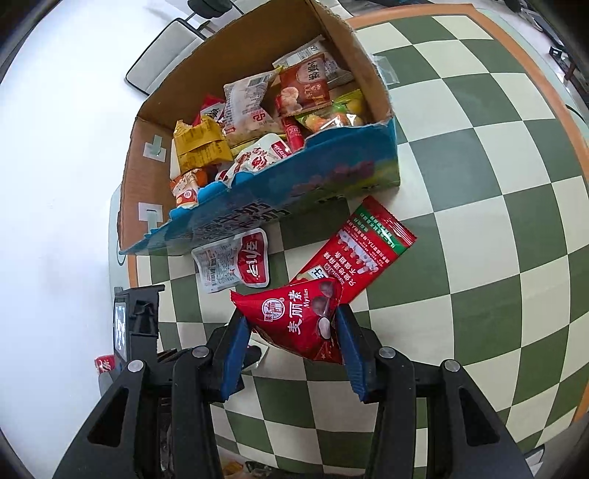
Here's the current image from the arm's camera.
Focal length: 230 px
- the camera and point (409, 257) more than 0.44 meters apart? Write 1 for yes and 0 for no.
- 0
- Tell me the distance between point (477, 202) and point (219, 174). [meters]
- 0.298 meters
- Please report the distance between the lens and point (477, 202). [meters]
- 0.150 meters
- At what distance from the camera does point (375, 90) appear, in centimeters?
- 11.7 centimeters
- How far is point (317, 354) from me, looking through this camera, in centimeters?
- 10.2 centimeters
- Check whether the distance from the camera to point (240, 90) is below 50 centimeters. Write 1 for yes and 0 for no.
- 1
